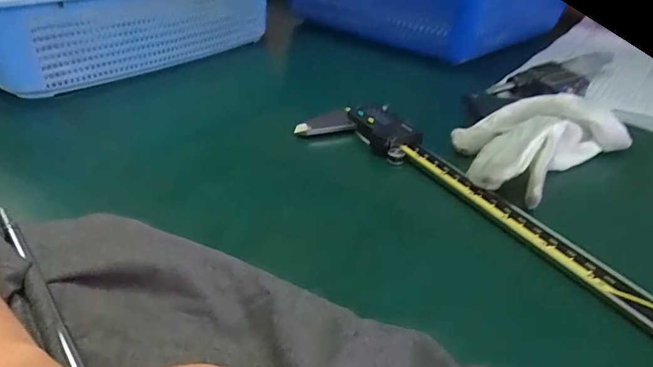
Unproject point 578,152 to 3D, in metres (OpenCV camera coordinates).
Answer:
(0.163, -0.020, 0.299)

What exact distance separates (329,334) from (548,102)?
237 millimetres

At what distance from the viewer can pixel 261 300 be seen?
193mm

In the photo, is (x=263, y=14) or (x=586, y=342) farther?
(x=263, y=14)

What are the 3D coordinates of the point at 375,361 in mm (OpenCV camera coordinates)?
(18, 64, 166)

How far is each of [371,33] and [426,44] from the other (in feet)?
0.210

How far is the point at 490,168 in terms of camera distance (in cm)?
26.8

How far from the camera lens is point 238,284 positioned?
0.664 ft

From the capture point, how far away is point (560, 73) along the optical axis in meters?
0.381

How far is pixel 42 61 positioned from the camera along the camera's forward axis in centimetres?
38.4

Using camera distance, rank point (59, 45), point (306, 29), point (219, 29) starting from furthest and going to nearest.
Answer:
point (306, 29)
point (219, 29)
point (59, 45)

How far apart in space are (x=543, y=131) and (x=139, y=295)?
249mm

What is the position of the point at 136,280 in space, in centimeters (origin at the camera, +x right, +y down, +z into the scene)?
(-8.6, 4.4, 20.9)

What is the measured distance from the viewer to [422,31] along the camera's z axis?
0.501 m

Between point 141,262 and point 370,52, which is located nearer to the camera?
point 141,262

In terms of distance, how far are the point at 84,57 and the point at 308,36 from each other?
298 mm

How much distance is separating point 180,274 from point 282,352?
0.063m

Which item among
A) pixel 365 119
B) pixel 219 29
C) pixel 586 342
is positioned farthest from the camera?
pixel 219 29

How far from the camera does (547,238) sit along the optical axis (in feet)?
0.759

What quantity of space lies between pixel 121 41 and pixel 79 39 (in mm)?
38

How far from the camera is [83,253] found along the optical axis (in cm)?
22.6

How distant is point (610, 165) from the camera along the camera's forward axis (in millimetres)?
319

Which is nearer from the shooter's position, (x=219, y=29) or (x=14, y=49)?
(x=14, y=49)
